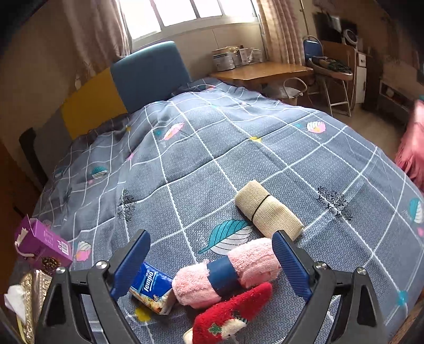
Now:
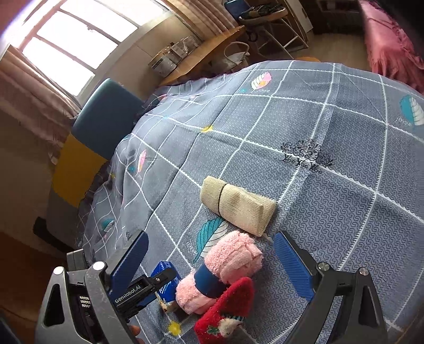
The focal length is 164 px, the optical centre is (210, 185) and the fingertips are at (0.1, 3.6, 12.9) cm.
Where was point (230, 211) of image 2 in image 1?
[267, 219]
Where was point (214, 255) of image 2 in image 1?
[244, 253]
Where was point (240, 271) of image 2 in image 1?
[263, 275]
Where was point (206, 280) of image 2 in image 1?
[224, 275]
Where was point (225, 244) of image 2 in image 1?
[259, 246]
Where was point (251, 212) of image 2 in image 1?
[289, 228]
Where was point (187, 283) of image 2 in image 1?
[198, 271]
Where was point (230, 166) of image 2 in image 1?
[270, 182]
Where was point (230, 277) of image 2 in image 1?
[250, 279]
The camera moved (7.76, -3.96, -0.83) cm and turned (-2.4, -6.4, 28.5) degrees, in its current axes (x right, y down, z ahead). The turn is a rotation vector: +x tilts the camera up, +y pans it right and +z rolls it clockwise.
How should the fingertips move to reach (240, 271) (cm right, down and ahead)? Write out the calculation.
Match in image 1: (263, 275)
Lens distortion: too large to triangulate
Estimated depth ≈ 14.8 cm
Right of the camera ≈ 3.0 cm
Down from the camera ≈ 8.8 cm
Offset = (right, down, depth) - fingertips = (3.0, 8.8, 14.8) - (0.1, 3.6, 12.9) = (2.9, 5.2, 1.9) cm
If I closed now, would that point be between the fingertips? no
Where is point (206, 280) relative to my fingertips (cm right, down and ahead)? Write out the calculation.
Match in image 1: (224, 275)
Lens distortion: too large to triangulate
Estimated depth ≈ 15.8 cm
Right of the camera ≈ -0.4 cm
Down from the camera ≈ 10.5 cm
Offset = (right, down, depth) - fingertips = (-0.4, 10.5, 15.8) - (0.1, 3.6, 12.9) = (-0.5, 6.9, 2.9) cm
If I closed now, would that point be between the fingertips? no
